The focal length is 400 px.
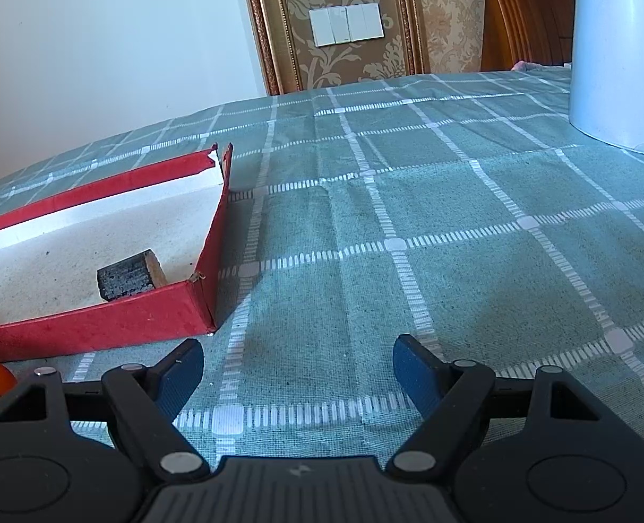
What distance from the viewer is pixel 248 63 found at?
84.8 cm

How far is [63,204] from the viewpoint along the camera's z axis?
0.321m

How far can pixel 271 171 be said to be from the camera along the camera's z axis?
0.356 meters

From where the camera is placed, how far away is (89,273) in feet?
0.842

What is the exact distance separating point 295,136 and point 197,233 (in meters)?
0.198

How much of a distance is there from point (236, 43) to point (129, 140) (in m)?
0.402

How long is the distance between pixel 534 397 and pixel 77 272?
0.970 ft

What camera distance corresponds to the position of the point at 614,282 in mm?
174

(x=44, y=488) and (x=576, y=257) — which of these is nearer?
(x=44, y=488)

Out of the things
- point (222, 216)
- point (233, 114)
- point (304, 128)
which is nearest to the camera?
point (222, 216)

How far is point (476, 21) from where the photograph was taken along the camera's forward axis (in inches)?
36.59

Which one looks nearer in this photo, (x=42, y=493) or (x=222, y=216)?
(x=42, y=493)

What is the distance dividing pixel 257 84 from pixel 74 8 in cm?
49.3

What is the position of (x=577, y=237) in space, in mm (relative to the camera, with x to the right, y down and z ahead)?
(160, -14, 211)

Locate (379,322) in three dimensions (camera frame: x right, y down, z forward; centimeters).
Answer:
(2.7, 2.9, 18.5)

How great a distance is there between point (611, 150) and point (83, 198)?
0.514m

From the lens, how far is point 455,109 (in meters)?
0.438

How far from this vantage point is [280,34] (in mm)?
754

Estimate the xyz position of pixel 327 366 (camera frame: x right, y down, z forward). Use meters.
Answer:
(0.003, 0.045, 0.168)

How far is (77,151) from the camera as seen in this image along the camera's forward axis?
609 mm

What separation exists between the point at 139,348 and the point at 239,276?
0.072 meters

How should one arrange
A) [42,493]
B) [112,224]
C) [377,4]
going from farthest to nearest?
[377,4]
[112,224]
[42,493]

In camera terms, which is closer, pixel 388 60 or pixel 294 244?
pixel 294 244
